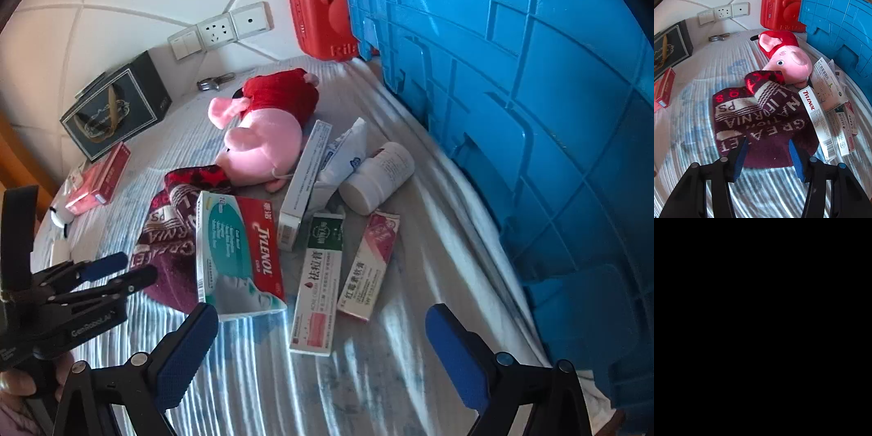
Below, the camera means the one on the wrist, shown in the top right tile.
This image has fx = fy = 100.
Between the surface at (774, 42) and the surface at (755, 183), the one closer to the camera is the surface at (755, 183).
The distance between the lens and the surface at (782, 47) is 19 cm.
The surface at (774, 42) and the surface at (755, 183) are 27 cm apart.
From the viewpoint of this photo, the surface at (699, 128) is 17 cm away.
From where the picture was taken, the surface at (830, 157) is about 10 cm away.
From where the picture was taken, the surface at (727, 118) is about 16 cm away.
